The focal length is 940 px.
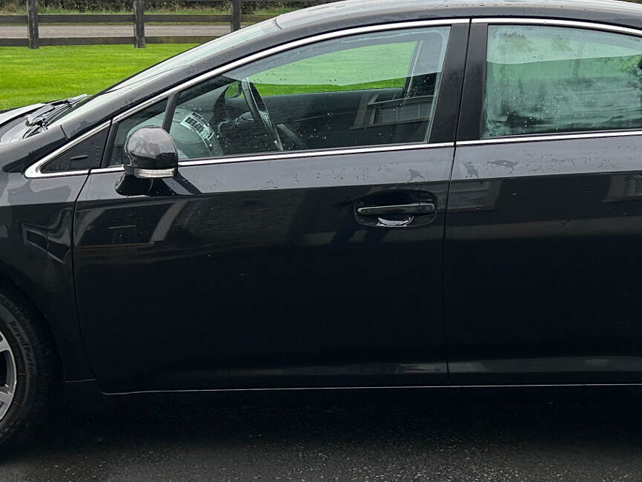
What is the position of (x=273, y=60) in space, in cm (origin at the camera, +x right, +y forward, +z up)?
(-16, 326, 63)

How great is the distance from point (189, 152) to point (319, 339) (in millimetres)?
766

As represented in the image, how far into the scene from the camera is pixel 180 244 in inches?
123

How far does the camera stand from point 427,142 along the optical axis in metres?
3.11

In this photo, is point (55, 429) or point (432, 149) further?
point (55, 429)

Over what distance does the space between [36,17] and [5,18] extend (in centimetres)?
61

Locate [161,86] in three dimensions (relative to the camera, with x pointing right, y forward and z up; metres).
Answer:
(-0.55, 3.24, 0.53)

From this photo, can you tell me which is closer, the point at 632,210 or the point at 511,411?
the point at 632,210

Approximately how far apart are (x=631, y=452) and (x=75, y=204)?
2106 millimetres

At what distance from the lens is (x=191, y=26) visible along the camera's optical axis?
73.6 ft

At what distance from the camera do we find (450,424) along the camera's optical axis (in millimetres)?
3621

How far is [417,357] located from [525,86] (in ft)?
3.25

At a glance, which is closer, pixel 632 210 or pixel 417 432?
pixel 632 210

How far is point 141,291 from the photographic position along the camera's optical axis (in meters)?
3.17

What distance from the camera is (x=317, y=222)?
10.1ft

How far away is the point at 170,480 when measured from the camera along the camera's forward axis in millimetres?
3248

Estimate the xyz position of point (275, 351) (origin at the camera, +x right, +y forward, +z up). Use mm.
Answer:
(-149, 3221, -362)

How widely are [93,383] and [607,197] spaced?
5.98 feet

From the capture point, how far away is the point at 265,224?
10.1 feet

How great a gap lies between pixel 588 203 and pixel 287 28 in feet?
4.00

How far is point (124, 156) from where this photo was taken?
3.17m
